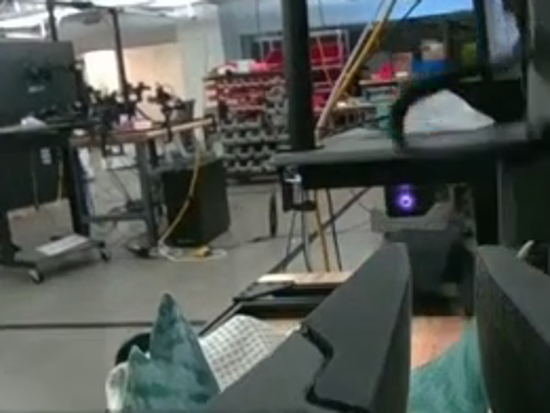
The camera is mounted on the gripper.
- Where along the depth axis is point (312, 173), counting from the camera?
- 1.12 m
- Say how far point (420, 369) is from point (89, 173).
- 4.10 m
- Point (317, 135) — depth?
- 1.17 m
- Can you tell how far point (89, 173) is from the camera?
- 4.11 m
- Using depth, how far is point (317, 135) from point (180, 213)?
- 2.86 m
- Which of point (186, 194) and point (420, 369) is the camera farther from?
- Point (186, 194)
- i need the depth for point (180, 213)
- 3.96 m
